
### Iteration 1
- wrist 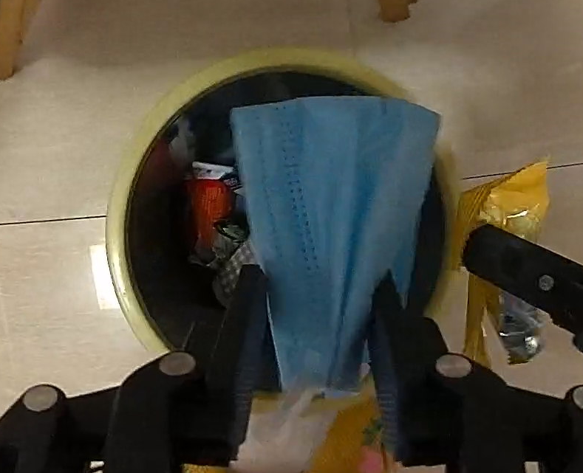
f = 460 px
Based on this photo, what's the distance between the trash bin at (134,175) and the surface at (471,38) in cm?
My estimate is 51.7 cm.
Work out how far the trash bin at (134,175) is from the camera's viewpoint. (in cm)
Somewhere near 25.4 cm.
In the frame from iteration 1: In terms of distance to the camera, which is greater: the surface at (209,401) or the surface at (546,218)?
The surface at (546,218) is deeper.

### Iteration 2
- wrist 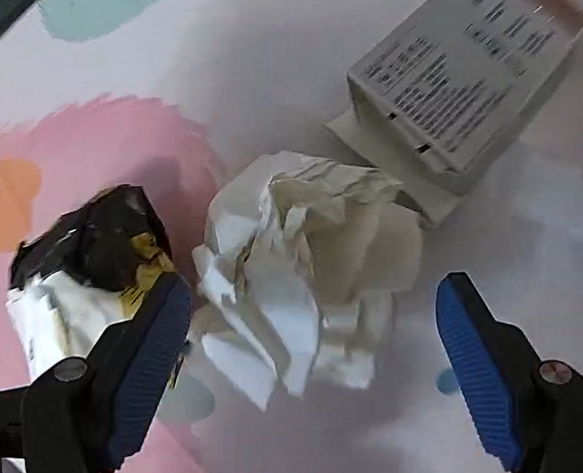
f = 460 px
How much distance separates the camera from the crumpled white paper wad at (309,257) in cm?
Close to 11.9 cm.
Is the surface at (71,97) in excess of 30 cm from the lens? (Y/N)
N.
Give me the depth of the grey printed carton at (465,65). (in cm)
15.9 cm or so.
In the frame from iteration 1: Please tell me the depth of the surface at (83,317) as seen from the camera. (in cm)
Somewhere near 48.2 cm.
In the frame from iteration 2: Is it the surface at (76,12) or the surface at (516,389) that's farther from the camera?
The surface at (76,12) is further away.
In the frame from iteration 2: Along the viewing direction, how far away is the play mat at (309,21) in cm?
About 19.7 cm from the camera.
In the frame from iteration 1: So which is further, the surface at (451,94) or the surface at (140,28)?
The surface at (451,94).
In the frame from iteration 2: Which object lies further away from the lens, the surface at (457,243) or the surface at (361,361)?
the surface at (457,243)
